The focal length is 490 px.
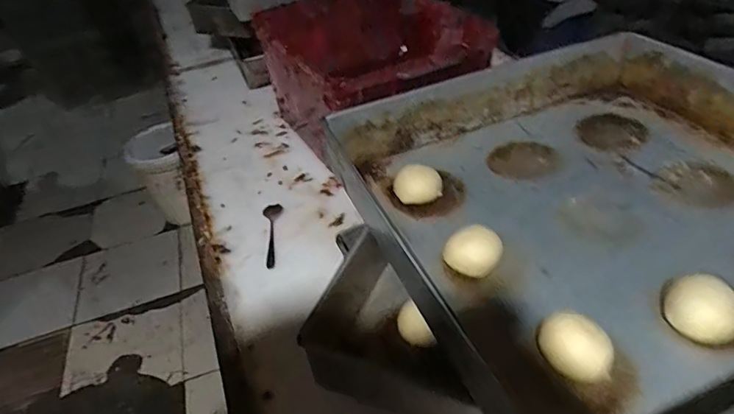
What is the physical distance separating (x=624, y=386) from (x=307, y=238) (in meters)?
0.454

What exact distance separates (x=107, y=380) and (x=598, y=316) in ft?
5.463

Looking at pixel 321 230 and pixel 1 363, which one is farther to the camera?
pixel 1 363

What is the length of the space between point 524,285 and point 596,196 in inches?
5.99

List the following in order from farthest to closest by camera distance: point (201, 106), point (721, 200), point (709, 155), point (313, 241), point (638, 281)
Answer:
point (201, 106), point (313, 241), point (709, 155), point (721, 200), point (638, 281)

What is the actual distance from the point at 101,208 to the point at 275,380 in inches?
78.22

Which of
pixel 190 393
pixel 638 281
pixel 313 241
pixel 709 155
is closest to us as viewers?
pixel 638 281

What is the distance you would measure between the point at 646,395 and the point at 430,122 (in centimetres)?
35.1

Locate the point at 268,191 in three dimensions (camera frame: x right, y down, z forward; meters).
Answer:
(-0.157, -0.024, 0.784)

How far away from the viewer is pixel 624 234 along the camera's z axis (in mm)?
441

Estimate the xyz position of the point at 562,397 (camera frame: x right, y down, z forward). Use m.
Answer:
(0.132, 0.129, 0.332)

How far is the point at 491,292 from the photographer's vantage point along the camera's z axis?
403mm

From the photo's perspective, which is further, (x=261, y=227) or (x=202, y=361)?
(x=202, y=361)

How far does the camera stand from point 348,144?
1.808 feet

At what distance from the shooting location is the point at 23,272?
2.037m

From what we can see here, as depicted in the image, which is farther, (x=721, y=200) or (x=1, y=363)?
(x=1, y=363)

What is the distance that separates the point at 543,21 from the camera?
1.312m

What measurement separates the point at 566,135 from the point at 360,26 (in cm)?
52.9

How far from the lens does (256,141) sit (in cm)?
89.6

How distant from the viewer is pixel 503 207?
49.3 centimetres

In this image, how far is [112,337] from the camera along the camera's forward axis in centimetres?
172.1

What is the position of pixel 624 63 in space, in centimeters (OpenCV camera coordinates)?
(32.4, -18.0, 61.8)

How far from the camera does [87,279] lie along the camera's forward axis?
196.2 cm
